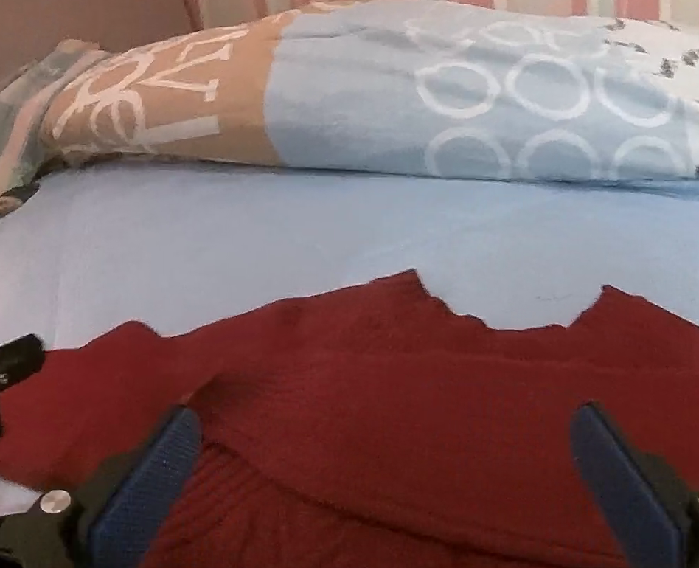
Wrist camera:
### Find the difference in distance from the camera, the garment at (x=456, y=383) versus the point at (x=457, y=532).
6.9 centimeters

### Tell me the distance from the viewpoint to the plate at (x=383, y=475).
not in frame

